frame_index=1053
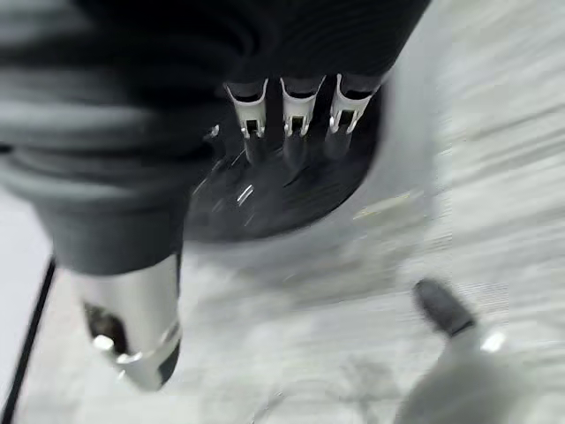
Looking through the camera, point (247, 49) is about 55 millimeters away.
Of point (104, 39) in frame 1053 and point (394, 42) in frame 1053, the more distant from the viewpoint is point (394, 42) in frame 1053.
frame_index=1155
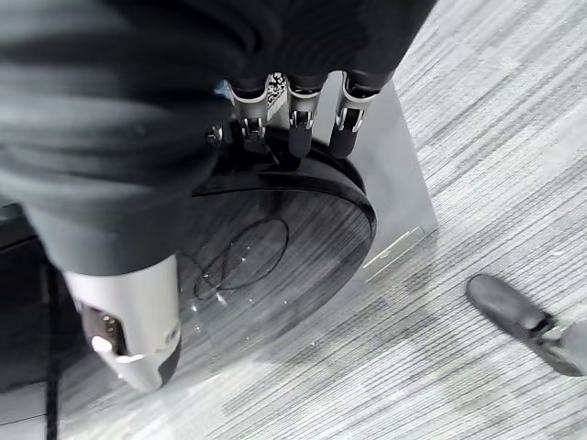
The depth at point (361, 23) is 64 millimeters.
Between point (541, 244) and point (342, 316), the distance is 384 millimeters.
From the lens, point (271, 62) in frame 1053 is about 63 millimeters away.
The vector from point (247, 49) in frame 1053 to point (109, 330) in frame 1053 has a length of 68 millimeters.
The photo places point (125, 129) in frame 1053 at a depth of 43 millimeters.
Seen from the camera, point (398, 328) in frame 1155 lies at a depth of 592 millimeters.
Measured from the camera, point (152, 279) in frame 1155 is 74 millimeters away.
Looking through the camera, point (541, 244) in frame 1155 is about 495 millimeters away.
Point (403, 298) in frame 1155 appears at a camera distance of 591 millimeters.
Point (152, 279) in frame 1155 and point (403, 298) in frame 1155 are 601 millimeters apart.
